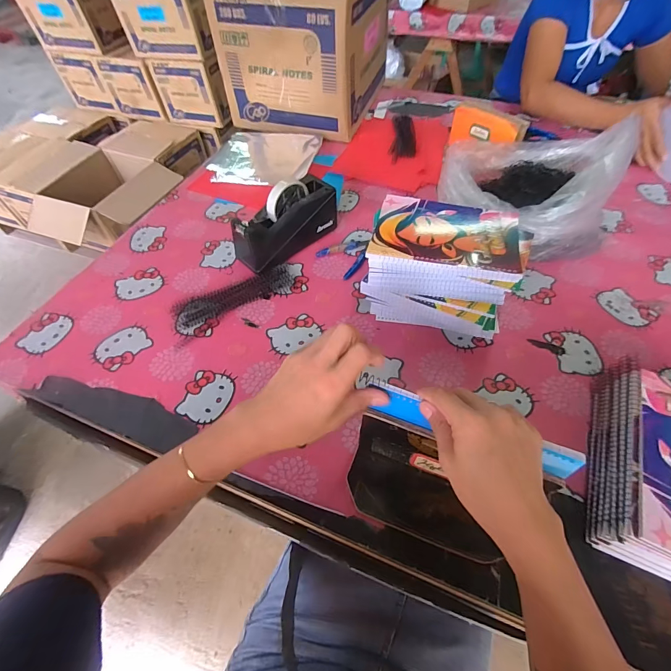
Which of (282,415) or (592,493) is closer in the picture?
(282,415)

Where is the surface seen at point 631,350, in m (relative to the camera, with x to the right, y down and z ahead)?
(0.455, 0.023, 0.554)

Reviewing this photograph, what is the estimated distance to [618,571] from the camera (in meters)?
0.392

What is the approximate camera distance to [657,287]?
635 millimetres

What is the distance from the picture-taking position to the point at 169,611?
110.9cm

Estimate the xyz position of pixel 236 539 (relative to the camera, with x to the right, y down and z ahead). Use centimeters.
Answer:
(-33.1, 68.5, 121.0)

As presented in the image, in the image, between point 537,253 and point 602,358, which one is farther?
point 537,253

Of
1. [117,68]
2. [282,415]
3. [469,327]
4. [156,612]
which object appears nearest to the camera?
[282,415]

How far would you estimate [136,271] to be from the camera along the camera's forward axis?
0.691 m

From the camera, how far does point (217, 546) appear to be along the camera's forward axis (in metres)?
1.200

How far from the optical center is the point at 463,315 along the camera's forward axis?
0.539m

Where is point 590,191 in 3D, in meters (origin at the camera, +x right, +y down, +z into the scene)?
(0.405, -0.229, 0.573)

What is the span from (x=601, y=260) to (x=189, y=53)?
2.231 metres

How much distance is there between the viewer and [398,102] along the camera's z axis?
1.099 m

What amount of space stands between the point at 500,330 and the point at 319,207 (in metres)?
0.388

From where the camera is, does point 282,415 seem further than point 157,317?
No

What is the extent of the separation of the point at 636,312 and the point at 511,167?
0.347m

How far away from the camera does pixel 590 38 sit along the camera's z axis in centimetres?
99.9

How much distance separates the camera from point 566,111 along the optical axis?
93.1 cm

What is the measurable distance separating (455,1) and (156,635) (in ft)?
9.088

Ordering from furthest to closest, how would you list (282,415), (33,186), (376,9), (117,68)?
1. (117,68)
2. (33,186)
3. (376,9)
4. (282,415)

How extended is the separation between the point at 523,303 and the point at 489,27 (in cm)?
181.5

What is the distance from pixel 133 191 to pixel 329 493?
73.23 inches
